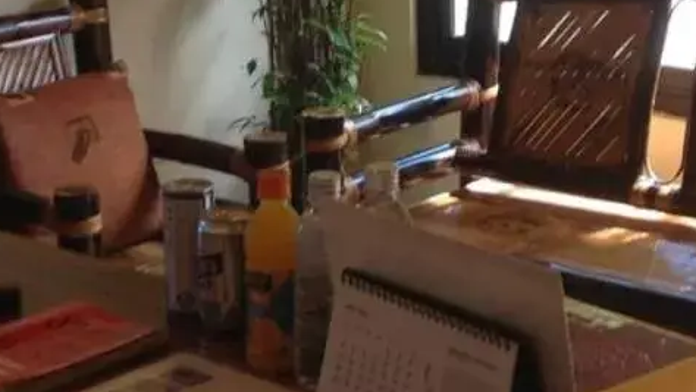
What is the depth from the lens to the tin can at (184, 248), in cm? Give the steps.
Opposite edges: (186, 176), (186, 321)
Physical size parallel to the image plane ~ 16.8 cm
Size in pixels = 321 - 176 = 145 px
Focal length ~ 1750 px
Depth = focal length * physical size / size in pixels = 1750 * 16.8 / 145 = 202.8 cm
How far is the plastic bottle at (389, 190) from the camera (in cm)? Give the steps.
Opposite edges: (388, 161), (400, 218)
Physical size parallel to the image plane ~ 6.5 cm
Size in pixels = sqrt((400 - 388)**2 + (218 - 161)**2) = 58 px
Depth = focal length * physical size / size in pixels = 1750 * 6.5 / 58 = 196.1 cm
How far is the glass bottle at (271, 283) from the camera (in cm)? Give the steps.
Opposite edges: (271, 166), (271, 376)
Physical size parallel to the image plane ~ 22.9 cm
Size in pixels = 376 - 166 = 210 px
Depth = focal length * physical size / size in pixels = 1750 * 22.9 / 210 = 190.8 cm
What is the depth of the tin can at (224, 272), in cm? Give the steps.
Opposite edges: (221, 209), (219, 334)
Physical size parallel to the image plane ~ 14.3 cm
Size in pixels = sqrt((221 - 219)**2 + (334 - 209)**2) = 125 px
Depth = focal length * physical size / size in pixels = 1750 * 14.3 / 125 = 200.2 cm
